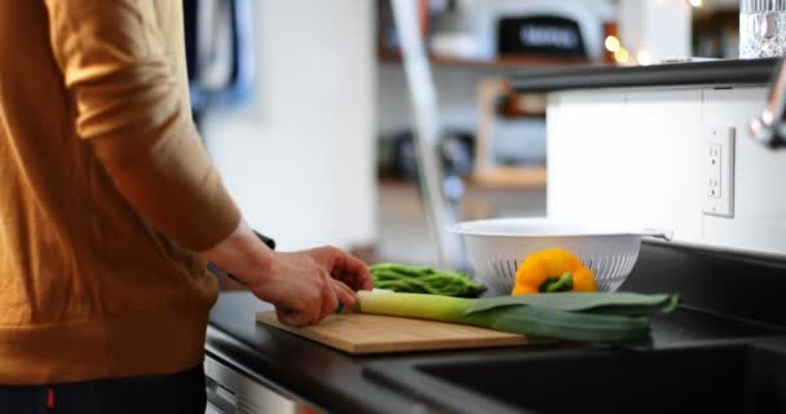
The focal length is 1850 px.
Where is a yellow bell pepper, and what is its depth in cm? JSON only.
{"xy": [552, 273], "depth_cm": 224.2}
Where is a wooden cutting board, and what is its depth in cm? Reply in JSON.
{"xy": [396, 334], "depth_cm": 210.0}
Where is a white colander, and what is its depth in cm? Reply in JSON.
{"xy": [543, 234], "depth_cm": 240.1}
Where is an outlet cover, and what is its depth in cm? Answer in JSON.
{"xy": [719, 171], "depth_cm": 235.5}
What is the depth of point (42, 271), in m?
1.994
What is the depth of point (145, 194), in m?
1.925
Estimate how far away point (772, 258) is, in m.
2.262
